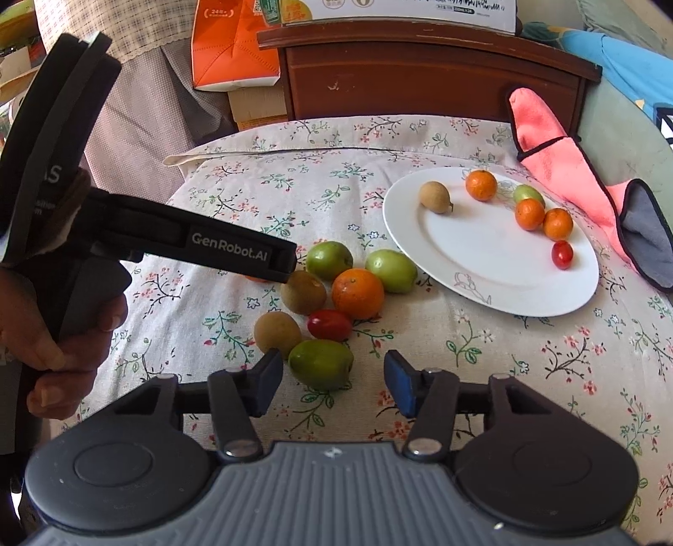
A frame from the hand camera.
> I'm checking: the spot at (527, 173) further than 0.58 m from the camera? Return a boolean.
false
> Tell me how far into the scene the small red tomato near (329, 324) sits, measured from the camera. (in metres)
Roughly 0.182 m from the viewpoint.
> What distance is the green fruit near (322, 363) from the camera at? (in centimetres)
Estimated at 15.8 cm.
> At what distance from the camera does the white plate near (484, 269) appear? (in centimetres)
Maybe 21.5 cm.
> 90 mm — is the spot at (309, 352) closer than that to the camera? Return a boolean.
false
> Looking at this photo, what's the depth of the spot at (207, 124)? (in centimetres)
Its depth is about 52.9 cm.
